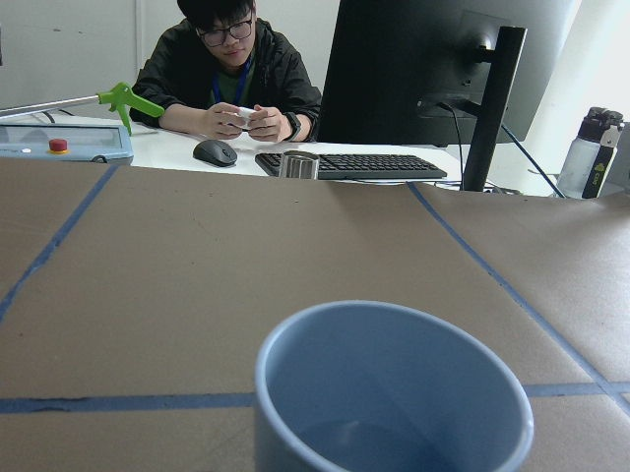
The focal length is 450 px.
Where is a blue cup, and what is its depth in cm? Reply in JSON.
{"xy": [370, 385], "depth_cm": 17.5}
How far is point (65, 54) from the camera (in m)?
2.167
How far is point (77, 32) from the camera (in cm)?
213.9
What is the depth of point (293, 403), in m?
0.167
